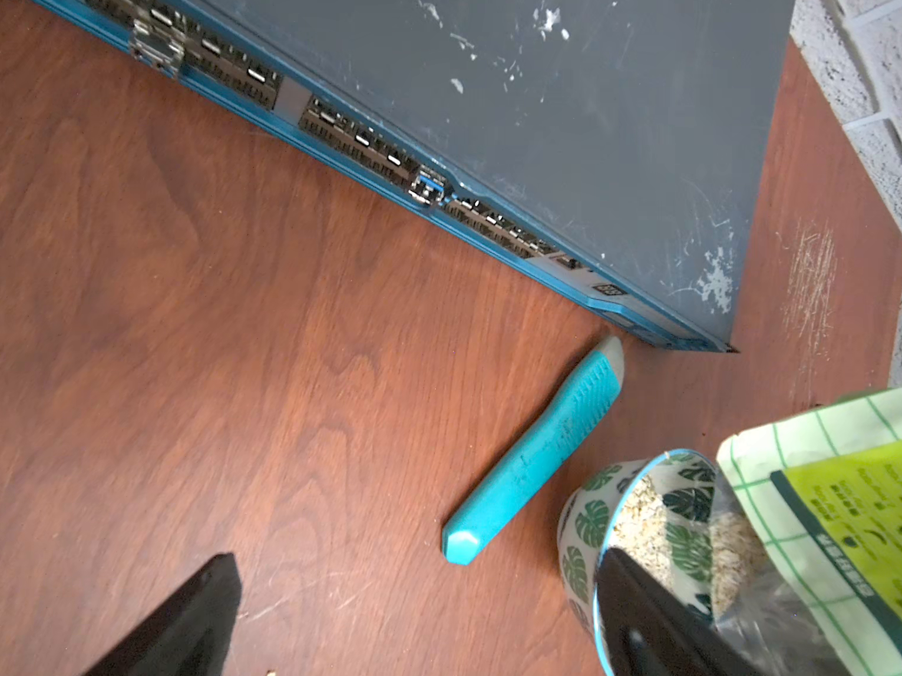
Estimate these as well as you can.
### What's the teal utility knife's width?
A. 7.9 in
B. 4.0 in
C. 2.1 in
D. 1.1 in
D

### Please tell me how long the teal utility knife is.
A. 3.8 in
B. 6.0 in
B

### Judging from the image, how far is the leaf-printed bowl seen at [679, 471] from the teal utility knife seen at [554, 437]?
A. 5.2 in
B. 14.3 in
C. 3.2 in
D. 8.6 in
C

